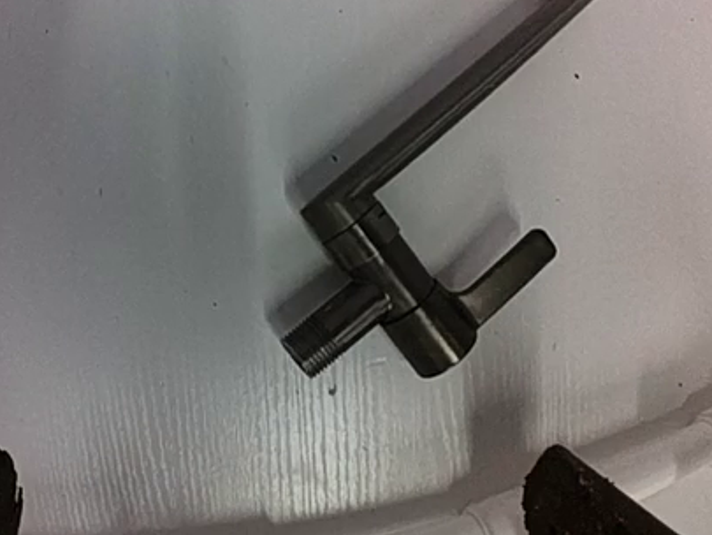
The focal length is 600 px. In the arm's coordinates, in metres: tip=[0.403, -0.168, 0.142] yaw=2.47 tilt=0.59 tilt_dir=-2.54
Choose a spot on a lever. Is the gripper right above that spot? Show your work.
Lever: at (391, 293)
Where the gripper would land: (211, 353)
Offset right in the image: about 0.066 m
Offset up in the image: about 0.024 m
Image right, in the arm's axes = (cos(yaw), sin(yaw)) = (cos(2.47), sin(2.47)) = (-0.783, 0.622)
Image up, in the arm's axes = (-sin(yaw), cos(yaw)) = (-0.622, -0.783)
Move = offset right * image right + offset up * image up = 0.066 * (-0.783, 0.622) + 0.024 * (-0.622, -0.783) = (-0.067, 0.022) m
New position = tip + move = (0.403, -0.168) + (-0.067, 0.022) = (0.336, -0.146) m
Distance to move = sqrt((-0.067)^2 + 0.022^2) = 0.071 m
Lined up (within 0.02 m)? 0.071 >= 0.02, so no
